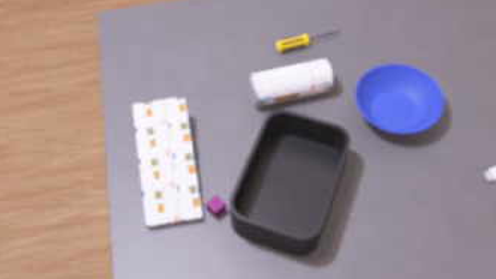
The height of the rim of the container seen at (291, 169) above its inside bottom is 5 cm.
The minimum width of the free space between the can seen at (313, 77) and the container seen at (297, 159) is 5 cm.
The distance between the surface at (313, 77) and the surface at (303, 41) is 11 cm.
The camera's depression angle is 56°.
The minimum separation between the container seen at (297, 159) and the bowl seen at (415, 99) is 5 cm.
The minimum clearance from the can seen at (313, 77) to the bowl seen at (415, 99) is 4 cm.
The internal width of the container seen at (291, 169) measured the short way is 12 cm.
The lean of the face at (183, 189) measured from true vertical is 78°.
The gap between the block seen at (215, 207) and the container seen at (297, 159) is 1 cm.
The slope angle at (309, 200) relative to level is 0°.
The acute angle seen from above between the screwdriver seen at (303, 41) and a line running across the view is 18°.
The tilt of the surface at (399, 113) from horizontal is 0°.
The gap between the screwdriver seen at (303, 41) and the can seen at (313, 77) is 6 cm.
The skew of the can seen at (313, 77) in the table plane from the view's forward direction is 77°.
